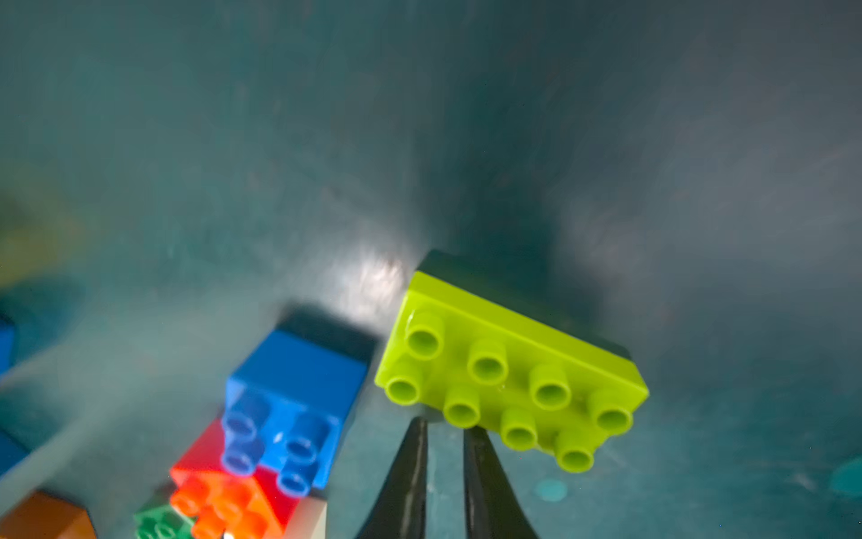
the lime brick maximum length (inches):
2.4
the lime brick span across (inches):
1.2
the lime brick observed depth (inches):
2.9
